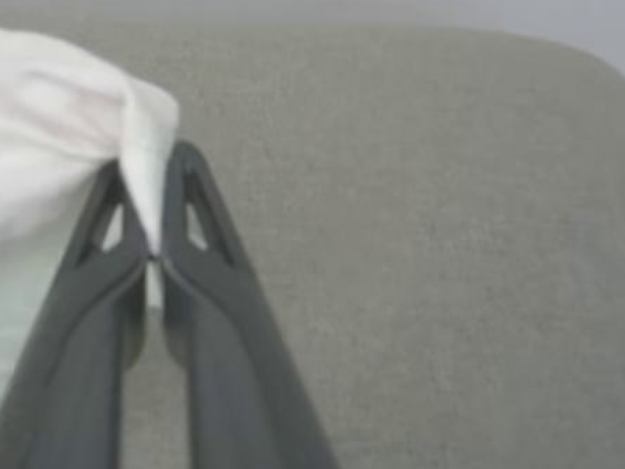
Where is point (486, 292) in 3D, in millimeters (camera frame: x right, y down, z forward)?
(77, 25, 349)

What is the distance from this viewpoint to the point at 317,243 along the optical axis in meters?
0.339

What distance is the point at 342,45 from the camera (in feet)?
1.407

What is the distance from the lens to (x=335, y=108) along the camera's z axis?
0.391 meters

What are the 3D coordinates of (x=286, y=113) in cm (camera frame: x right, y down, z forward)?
(-1.4, -6.7, 38.1)

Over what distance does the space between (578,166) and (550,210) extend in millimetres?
42

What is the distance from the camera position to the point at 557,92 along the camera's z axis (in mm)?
444

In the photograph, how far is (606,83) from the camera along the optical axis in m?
0.466

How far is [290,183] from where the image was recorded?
0.354 metres

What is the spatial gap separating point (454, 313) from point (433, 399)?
0.043m

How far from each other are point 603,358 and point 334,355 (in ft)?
0.401

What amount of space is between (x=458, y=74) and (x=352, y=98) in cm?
7.6

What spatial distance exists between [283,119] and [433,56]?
118 mm

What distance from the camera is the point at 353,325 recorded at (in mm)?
323

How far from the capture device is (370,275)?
338 millimetres

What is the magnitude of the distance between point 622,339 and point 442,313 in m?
0.083

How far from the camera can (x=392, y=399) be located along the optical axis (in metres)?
0.311

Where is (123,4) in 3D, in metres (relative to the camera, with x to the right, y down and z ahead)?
(-0.165, -0.205, 0.573)
